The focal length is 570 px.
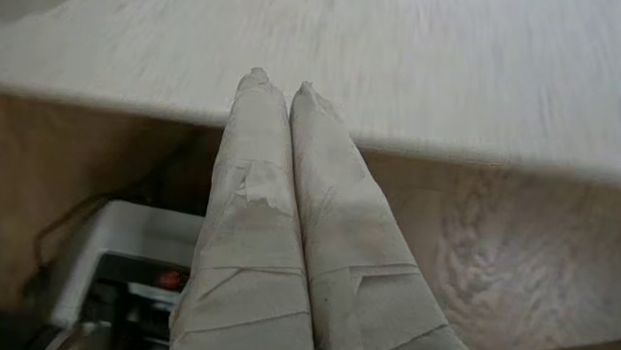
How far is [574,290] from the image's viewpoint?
3.900ft

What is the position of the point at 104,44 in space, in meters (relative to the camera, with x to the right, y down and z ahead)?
(-0.106, -0.067, 0.279)

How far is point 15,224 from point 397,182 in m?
0.889

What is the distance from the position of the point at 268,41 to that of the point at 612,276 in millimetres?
1112

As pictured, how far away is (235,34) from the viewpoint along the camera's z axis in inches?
10.66

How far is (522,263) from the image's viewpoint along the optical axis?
1190 mm

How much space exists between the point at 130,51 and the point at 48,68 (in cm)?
4.9

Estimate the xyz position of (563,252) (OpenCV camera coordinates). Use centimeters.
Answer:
(48.4, 14.8, 117.5)

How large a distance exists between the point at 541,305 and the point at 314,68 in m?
1.082

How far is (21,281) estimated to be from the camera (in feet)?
4.326

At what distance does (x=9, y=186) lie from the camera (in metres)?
1.267

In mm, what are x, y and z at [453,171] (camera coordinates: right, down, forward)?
(274, -8, 1162)

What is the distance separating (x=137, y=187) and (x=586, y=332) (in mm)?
962

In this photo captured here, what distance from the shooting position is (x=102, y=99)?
28.4 cm

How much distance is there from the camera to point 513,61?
25.8 cm

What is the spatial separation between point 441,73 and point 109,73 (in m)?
0.163

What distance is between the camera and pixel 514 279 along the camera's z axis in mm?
1198

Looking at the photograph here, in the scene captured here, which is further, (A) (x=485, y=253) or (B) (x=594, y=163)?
(A) (x=485, y=253)

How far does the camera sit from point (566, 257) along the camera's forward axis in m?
1.177
